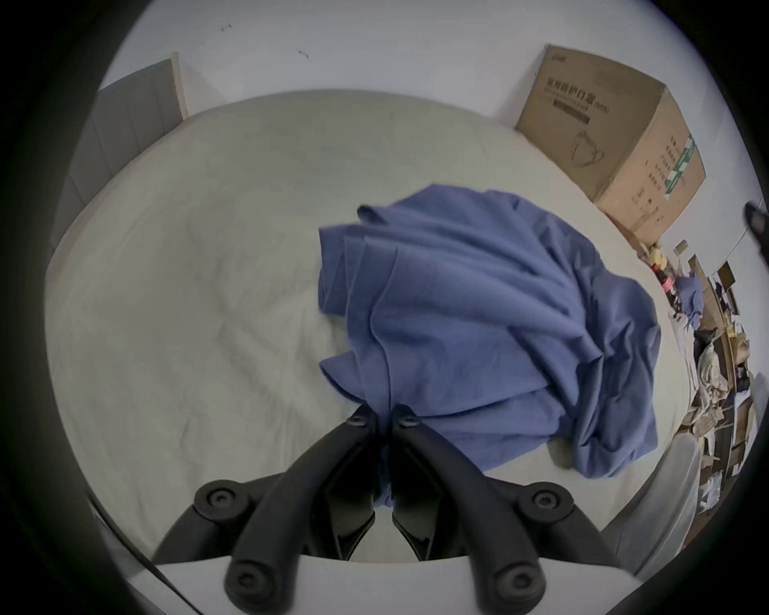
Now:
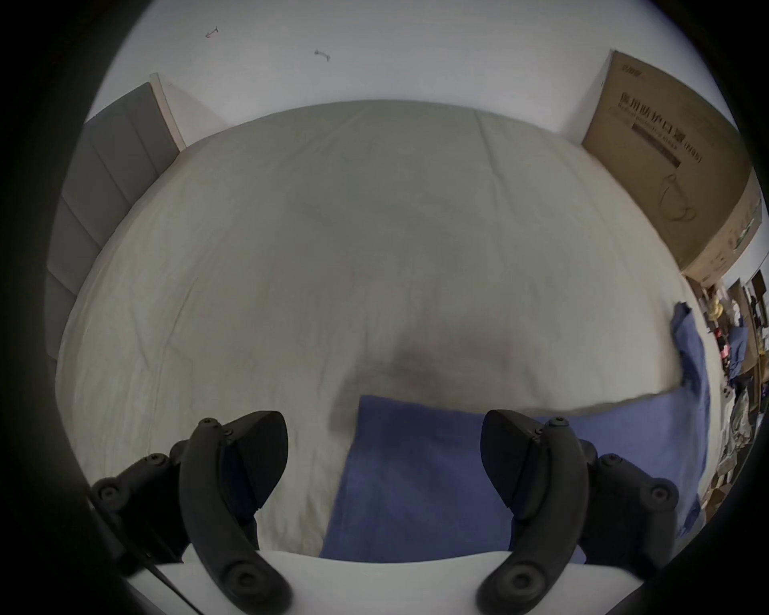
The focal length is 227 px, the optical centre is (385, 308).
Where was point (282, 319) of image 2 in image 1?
[250, 152]
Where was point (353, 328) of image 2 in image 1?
[280, 150]
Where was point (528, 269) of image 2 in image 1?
[380, 141]
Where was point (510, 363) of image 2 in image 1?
[350, 157]
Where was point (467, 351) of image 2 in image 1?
[328, 153]
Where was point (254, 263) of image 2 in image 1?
[242, 143]
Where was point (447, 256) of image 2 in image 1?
[334, 136]
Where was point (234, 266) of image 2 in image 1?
[231, 145]
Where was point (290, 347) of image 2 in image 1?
[250, 157]
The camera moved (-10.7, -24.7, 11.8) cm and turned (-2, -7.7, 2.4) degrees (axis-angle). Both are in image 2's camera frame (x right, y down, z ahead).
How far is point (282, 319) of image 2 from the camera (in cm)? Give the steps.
Same point in image 1: (250, 152)
Lens distortion: too large to triangulate
Depth ≈ 15.3 cm
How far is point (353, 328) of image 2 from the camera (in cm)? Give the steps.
Same point in image 1: (280, 150)
Lens distortion: too large to triangulate
Depth ≈ 15.0 cm
